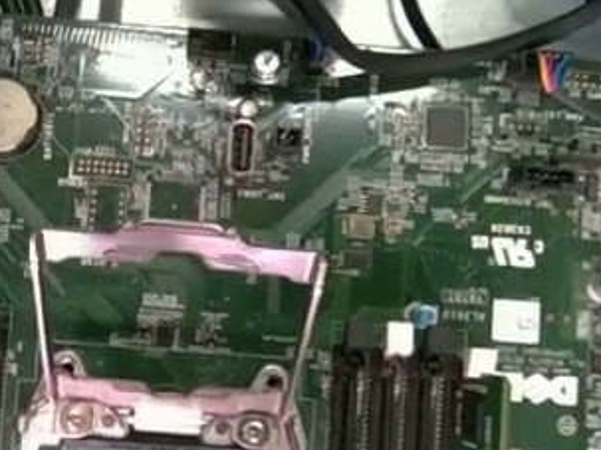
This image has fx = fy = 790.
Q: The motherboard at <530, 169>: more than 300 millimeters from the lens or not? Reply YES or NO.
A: NO
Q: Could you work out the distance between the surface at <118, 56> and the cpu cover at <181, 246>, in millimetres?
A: The segment joining the surface at <118, 56> and the cpu cover at <181, 246> has a length of 56 millimeters.
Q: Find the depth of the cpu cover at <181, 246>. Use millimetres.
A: The cpu cover at <181, 246> has a depth from the camera of 209 millimeters.
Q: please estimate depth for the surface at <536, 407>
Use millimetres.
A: Along the camera's viewing axis, the surface at <536, 407> is 223 millimeters out.
